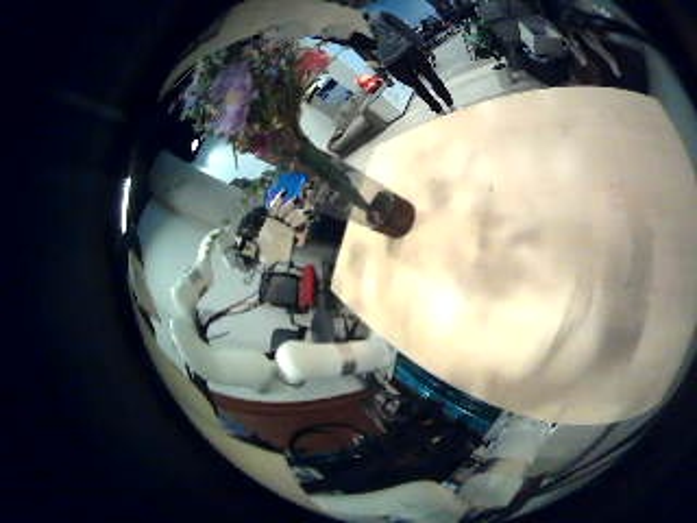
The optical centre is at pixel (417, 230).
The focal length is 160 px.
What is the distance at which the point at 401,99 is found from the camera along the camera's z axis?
2330 millimetres

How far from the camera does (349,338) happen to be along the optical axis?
1396 mm

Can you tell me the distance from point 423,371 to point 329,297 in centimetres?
218.3

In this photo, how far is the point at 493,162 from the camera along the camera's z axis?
34.5cm

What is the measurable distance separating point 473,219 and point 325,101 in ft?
15.474

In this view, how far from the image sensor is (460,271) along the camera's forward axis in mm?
324

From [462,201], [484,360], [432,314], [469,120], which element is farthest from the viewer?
[469,120]

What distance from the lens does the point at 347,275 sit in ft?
1.990

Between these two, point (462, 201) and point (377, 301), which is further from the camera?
point (377, 301)

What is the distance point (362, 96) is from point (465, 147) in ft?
11.897

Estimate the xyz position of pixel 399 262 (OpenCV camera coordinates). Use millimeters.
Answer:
(-52, 89, 442)

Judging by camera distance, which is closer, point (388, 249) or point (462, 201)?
point (462, 201)

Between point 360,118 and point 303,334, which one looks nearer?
point 303,334

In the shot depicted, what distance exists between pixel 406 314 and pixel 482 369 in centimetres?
21.4

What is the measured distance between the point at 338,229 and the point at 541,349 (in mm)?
2339

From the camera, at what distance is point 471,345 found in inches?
10.21

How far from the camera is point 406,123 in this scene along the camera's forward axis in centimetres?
224.8

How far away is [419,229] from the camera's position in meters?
0.433

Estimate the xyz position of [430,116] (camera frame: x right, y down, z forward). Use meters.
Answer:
(0.153, -1.514, 1.900)

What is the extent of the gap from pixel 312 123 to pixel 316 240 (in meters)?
3.256

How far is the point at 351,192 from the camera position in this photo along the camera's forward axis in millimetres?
318

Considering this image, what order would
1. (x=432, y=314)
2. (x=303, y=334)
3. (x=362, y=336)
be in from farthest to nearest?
(x=362, y=336) → (x=303, y=334) → (x=432, y=314)

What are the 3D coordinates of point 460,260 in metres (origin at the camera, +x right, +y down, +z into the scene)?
(0.088, 0.063, 0.331)
